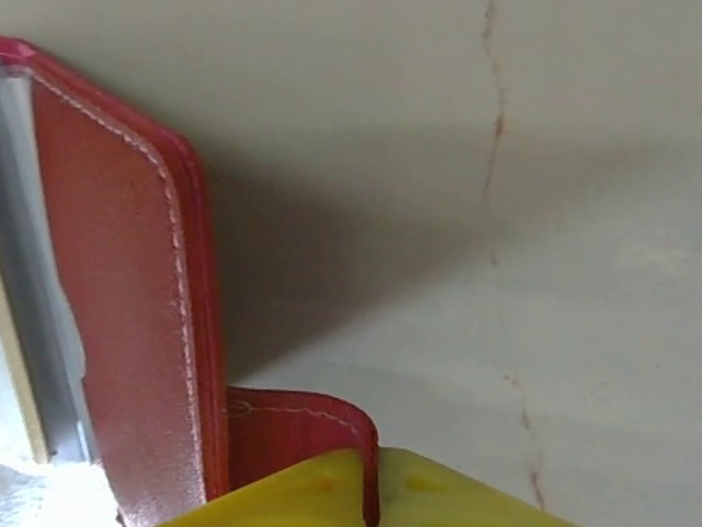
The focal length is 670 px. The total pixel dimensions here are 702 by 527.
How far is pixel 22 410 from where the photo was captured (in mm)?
141

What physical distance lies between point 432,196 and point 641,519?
7.6cm

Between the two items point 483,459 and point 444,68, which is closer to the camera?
point 444,68

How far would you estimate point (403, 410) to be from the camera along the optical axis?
13.3 cm

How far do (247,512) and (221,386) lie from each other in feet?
0.133

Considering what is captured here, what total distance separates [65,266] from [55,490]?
92 mm

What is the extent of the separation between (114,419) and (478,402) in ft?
0.231

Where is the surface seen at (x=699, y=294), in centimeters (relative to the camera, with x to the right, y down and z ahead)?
(5.5, 0.5, 10.3)

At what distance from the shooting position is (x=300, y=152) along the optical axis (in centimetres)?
11.3

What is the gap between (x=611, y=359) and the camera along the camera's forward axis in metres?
0.113

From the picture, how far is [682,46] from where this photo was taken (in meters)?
0.088

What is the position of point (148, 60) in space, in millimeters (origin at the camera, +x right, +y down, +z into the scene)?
(-34, -35, 113)

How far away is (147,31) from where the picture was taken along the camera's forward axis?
0.363ft

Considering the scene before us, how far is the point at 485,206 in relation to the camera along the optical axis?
0.107m

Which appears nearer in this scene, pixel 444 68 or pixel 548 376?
pixel 444 68

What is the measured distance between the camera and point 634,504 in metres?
0.126

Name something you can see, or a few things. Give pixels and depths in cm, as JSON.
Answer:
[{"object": "red cover", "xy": [136, 298], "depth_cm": 11.3}]
